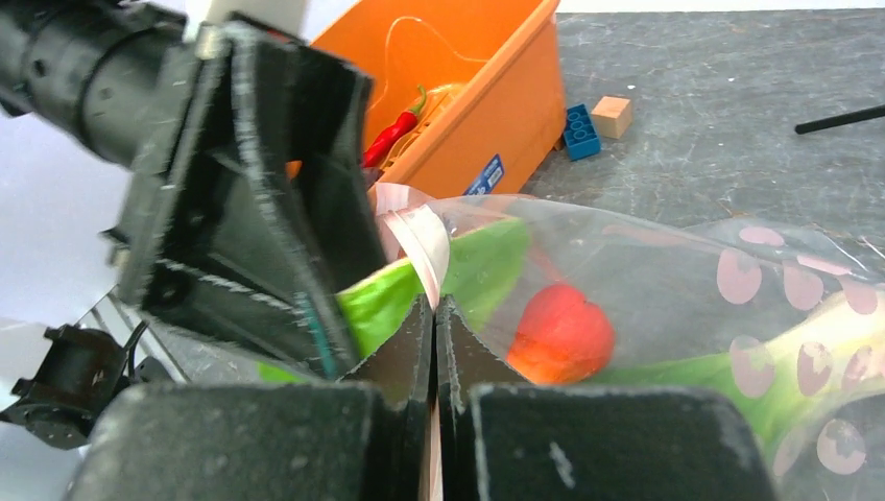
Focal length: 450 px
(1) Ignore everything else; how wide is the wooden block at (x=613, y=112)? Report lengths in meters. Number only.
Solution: 0.043
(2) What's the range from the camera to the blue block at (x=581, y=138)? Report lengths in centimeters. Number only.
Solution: 46.5
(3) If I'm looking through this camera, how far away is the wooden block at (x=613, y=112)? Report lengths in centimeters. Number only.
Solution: 46.0
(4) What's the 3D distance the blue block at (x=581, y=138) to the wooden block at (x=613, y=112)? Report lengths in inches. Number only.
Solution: 1.6
